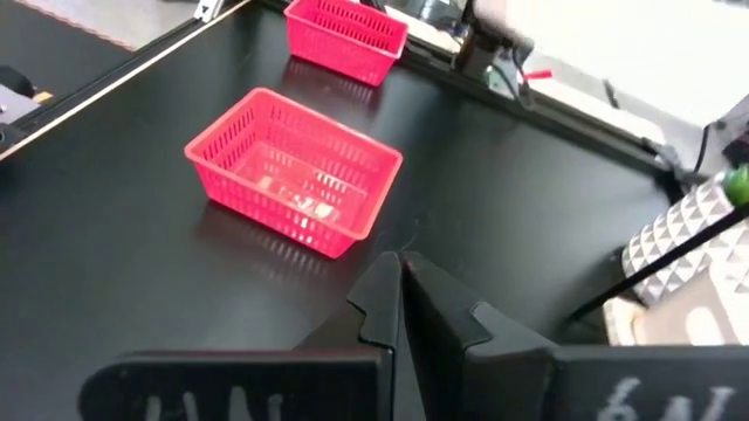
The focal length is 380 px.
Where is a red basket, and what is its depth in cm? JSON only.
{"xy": [297, 171], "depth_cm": 37.4}
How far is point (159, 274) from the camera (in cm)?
27.5
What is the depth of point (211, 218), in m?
0.318
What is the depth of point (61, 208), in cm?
28.4
